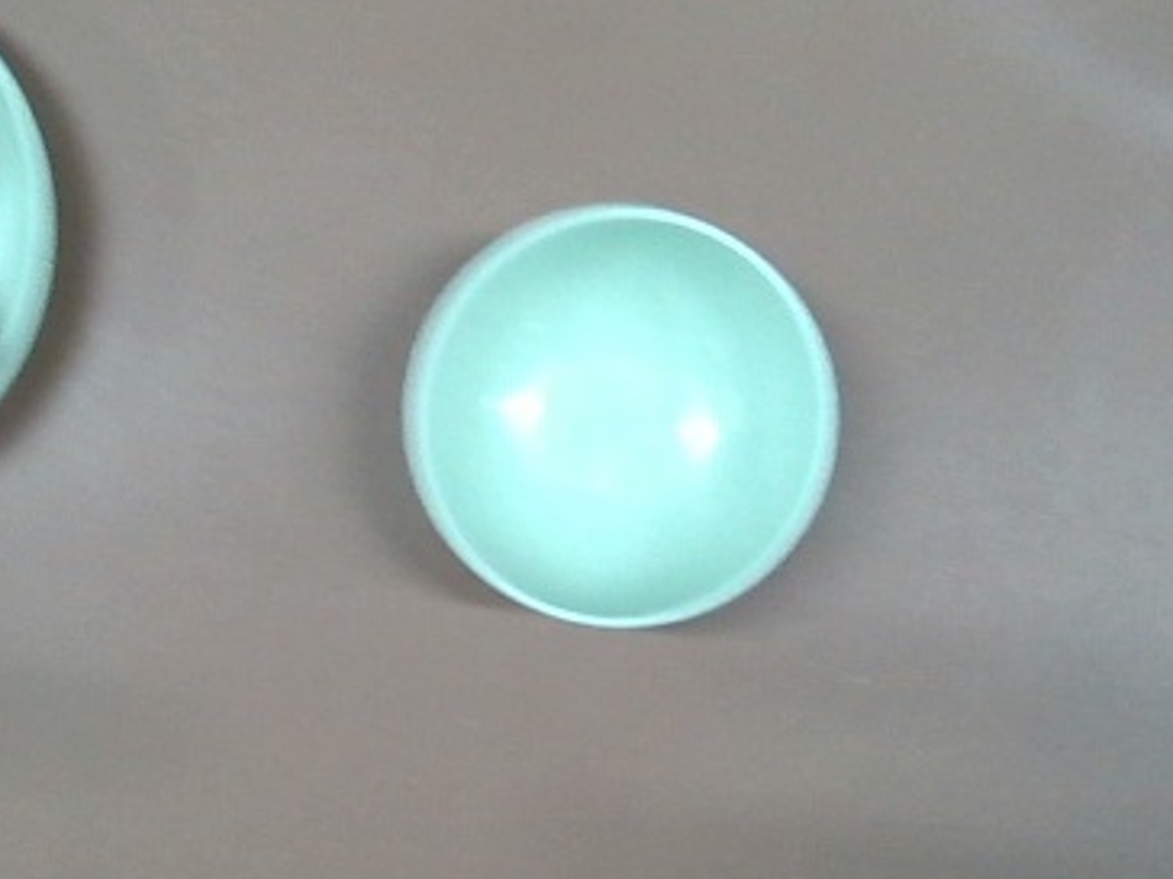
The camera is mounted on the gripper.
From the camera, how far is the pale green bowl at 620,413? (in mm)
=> The pale green bowl at 620,413 sits about 440 millimeters away.
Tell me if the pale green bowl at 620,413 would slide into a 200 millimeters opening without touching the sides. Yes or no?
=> Yes
